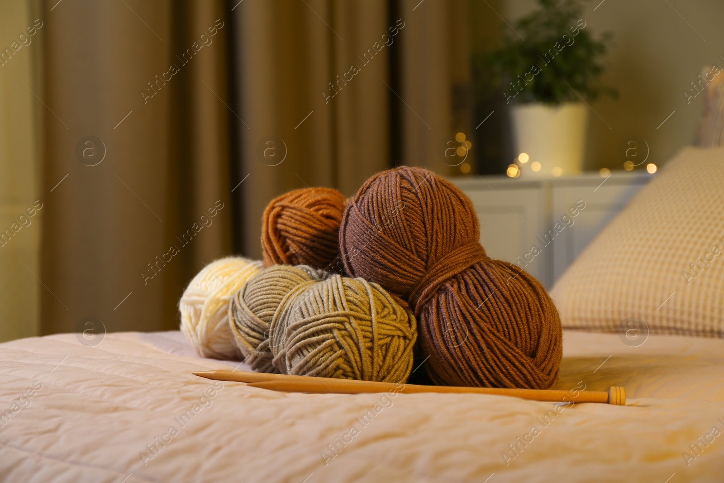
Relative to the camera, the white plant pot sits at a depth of 165.5cm.
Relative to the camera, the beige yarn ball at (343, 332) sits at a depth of 73.2cm.
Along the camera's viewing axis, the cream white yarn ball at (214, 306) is 85.0cm out.
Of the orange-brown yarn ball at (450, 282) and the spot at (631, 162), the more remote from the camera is the spot at (631, 162).
